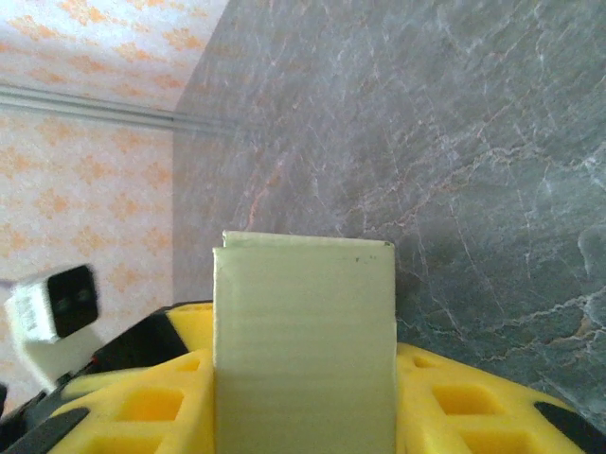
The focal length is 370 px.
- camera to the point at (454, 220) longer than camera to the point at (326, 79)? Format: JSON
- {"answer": false}
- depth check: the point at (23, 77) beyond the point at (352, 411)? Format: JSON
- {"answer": true}
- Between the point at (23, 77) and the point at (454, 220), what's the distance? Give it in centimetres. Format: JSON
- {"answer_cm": 76.8}
